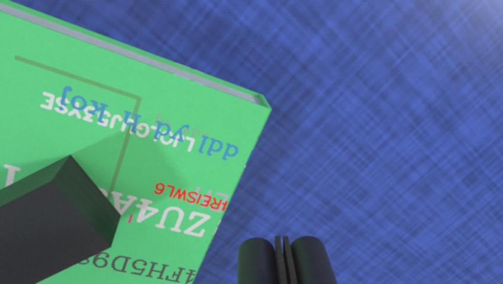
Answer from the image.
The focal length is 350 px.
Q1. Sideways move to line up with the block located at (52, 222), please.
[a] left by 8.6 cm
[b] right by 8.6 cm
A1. [a]

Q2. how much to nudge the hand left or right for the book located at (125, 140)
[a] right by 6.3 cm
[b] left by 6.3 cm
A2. [b]

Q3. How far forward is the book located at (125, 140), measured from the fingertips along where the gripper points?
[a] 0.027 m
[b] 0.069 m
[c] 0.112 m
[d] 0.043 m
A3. [d]

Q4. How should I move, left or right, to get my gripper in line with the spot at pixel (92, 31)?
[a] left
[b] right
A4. [a]

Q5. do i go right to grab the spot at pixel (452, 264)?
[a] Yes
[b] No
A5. [a]

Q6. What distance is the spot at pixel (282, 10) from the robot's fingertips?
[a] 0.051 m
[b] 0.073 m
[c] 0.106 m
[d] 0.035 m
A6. [c]

